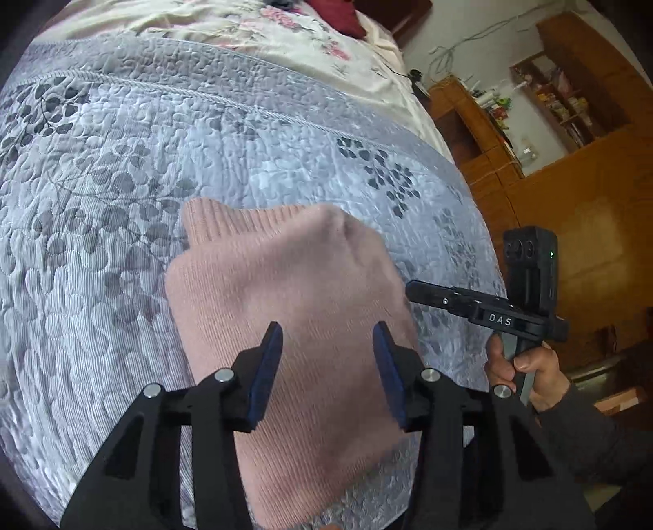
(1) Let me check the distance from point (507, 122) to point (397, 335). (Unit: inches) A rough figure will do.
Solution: A straight line from point (507, 122) to point (397, 335) would be 109 inches long.
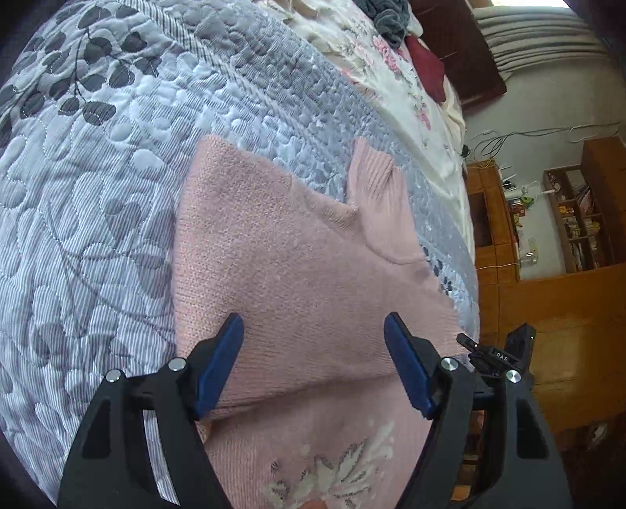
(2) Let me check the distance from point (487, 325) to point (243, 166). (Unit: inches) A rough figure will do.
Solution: A straight line from point (487, 325) to point (243, 166) would be 74 inches long.
